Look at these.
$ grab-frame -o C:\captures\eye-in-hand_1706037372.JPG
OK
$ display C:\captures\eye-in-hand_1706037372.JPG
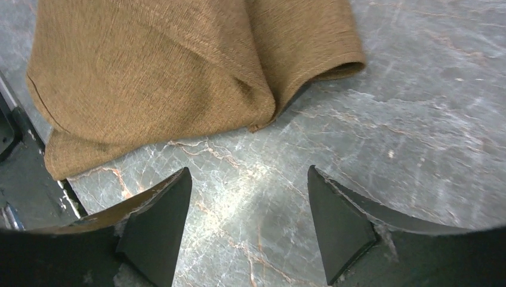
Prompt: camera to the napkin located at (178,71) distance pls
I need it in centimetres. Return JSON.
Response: {"value_cm": 20.0}

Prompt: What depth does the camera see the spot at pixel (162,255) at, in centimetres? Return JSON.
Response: {"value_cm": 10.2}

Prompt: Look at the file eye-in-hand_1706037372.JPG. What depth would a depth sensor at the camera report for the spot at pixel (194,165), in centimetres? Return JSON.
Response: {"value_cm": 23.1}

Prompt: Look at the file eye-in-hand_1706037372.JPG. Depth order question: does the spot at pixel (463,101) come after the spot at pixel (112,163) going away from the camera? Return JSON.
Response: {"value": false}

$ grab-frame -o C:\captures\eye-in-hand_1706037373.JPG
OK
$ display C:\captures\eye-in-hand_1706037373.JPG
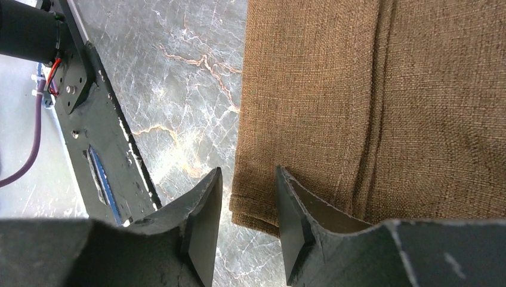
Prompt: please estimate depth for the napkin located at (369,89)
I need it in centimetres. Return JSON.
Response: {"value_cm": 12.0}

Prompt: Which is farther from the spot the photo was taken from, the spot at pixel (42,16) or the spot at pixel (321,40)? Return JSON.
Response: {"value": "spot at pixel (42,16)"}

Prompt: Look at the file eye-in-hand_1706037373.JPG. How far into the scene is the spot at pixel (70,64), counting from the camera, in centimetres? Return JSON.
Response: {"value_cm": 30.8}

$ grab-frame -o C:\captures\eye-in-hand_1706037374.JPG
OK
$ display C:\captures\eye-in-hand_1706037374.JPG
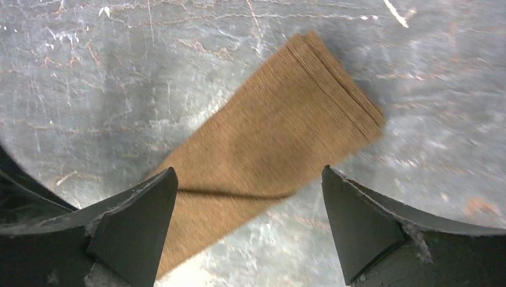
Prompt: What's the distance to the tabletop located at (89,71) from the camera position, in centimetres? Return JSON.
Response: {"value_cm": 24.2}

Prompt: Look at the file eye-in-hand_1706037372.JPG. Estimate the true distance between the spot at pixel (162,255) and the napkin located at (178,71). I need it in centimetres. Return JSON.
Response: {"value_cm": 14.2}

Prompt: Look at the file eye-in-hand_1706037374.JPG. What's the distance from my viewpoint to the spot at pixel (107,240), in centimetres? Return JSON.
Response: {"value_cm": 7.9}

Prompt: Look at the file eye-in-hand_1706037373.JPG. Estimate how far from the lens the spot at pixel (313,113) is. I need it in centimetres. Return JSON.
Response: {"value_cm": 13.7}

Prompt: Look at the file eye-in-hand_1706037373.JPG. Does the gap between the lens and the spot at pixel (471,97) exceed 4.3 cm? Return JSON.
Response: {"value": true}

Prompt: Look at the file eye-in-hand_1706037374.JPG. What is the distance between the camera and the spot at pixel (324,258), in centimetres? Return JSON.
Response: {"value_cm": 21.3}

